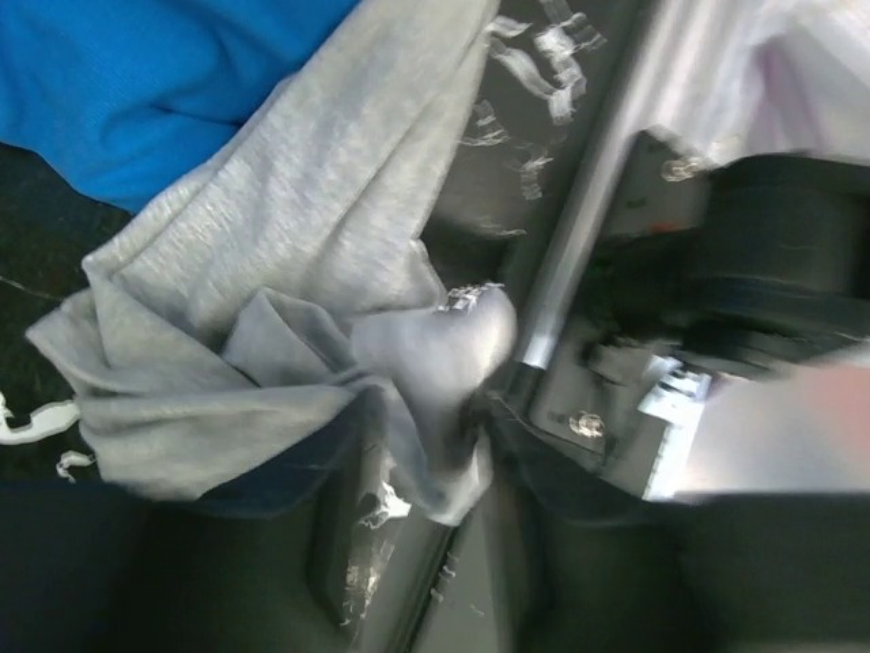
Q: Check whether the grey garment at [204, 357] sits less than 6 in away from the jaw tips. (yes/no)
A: Yes.
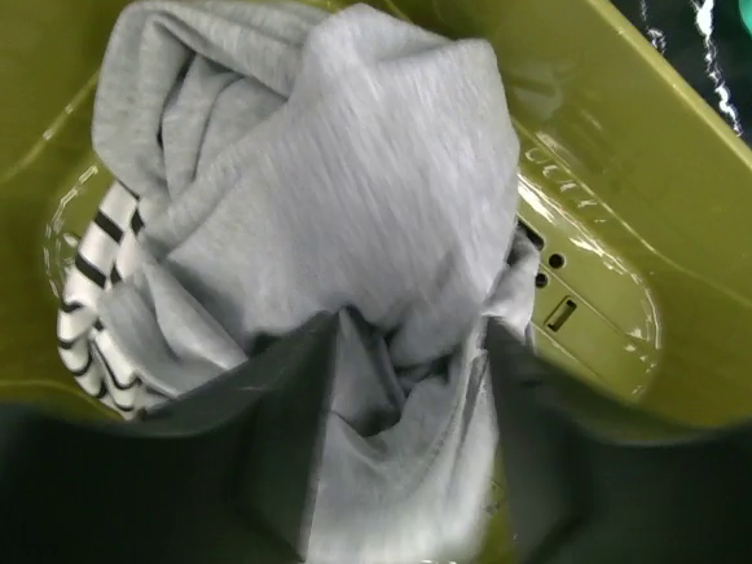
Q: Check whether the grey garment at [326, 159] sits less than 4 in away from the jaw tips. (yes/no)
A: Yes.
